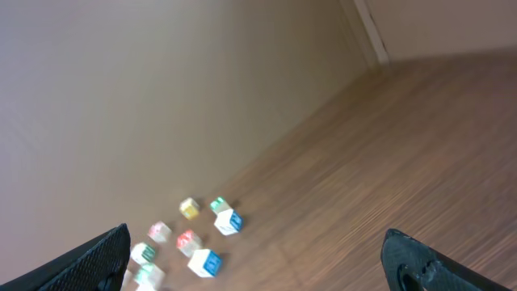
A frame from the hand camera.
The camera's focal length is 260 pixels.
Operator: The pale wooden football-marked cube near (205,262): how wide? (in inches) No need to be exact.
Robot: 2 inches
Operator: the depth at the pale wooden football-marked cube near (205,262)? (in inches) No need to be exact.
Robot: 16 inches
